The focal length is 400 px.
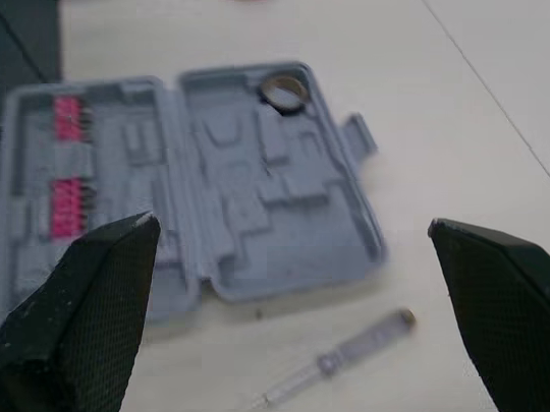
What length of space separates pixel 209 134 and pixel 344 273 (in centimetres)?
15.2

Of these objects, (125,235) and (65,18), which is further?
(65,18)

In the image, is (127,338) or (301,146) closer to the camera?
(127,338)

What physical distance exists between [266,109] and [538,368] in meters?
0.283

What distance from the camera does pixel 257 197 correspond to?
11.49 inches

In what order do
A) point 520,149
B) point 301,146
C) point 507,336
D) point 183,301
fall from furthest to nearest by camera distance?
1. point 520,149
2. point 301,146
3. point 183,301
4. point 507,336

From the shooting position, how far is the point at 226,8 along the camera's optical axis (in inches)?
16.22

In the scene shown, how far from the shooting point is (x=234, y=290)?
24.6 centimetres

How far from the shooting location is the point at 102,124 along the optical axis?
0.311 meters

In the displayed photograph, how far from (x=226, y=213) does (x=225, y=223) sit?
0.014m

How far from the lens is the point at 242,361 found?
0.246m

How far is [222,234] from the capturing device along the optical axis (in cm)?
26.3

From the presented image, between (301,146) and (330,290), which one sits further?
(301,146)

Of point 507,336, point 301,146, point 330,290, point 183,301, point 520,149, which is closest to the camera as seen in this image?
point 507,336

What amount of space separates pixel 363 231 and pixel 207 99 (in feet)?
0.563

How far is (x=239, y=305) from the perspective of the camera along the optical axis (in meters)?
0.262

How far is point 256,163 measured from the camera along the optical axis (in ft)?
1.020

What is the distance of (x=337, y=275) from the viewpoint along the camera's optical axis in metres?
0.258

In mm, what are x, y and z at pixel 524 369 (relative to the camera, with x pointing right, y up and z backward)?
(43, -28, -69)

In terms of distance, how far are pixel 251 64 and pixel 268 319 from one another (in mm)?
212

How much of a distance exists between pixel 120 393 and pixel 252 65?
30.8 centimetres

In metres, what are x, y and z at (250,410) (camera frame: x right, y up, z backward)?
(-0.015, -0.120, -0.234)

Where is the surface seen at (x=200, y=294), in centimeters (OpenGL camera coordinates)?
(-5.0, -5.9, -26.2)
